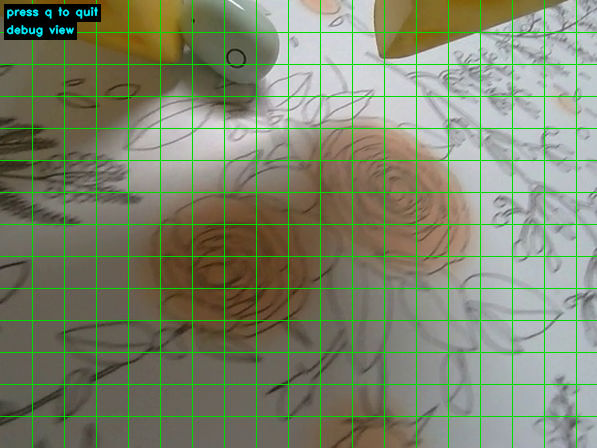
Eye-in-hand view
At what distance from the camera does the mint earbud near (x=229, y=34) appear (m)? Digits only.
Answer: 0.086
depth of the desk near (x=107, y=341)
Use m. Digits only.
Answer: 0.061
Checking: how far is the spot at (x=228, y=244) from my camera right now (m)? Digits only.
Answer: 0.075
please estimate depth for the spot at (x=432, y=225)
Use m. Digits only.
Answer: 0.096
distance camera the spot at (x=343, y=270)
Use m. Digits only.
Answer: 0.082
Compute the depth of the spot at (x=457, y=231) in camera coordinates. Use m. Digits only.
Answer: 0.099
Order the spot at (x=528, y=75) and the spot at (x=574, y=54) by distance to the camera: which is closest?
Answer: spot at (x=528, y=75)
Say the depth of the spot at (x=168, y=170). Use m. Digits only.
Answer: 0.078
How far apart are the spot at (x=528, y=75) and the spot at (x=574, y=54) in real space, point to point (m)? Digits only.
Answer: 0.044
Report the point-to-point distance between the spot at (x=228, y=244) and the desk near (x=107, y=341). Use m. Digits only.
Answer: 0.024
